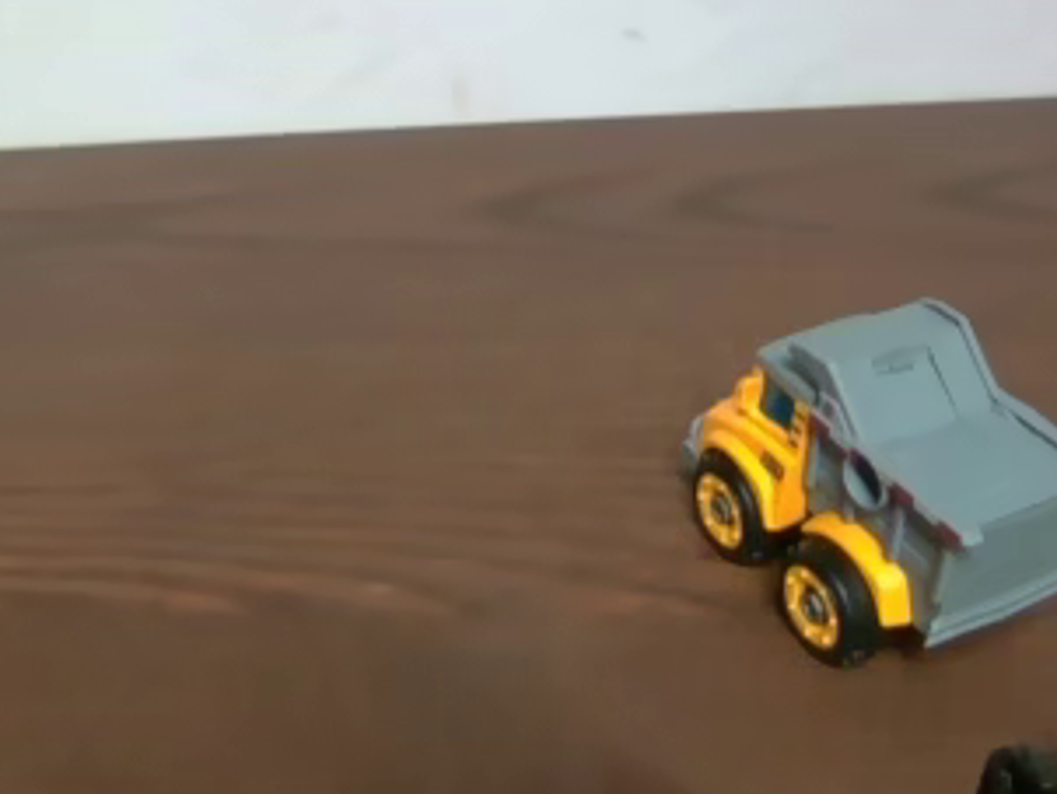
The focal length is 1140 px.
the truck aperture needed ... 90 mm
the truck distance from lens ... 265 mm
